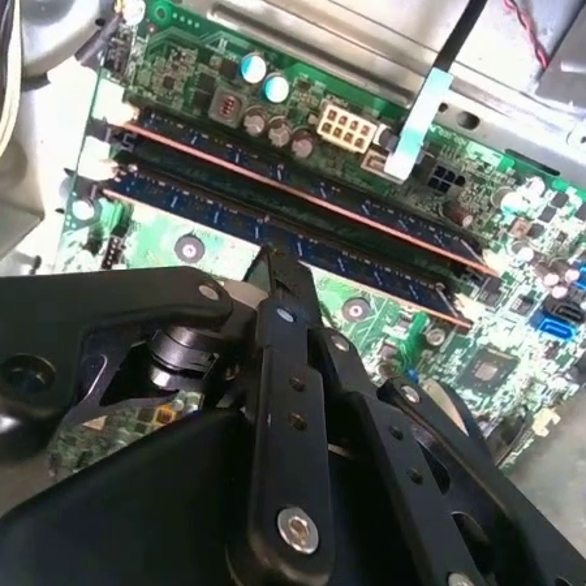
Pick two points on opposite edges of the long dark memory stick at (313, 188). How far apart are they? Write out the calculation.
Real size: about 12.9 cm
Edges: (138, 117), (479, 255)
Size in pixels = sqrt((479 - 138)^2 + (255 - 117)^2) = 368 px
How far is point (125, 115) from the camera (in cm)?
16.2
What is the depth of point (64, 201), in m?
0.21
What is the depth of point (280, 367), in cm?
9.3
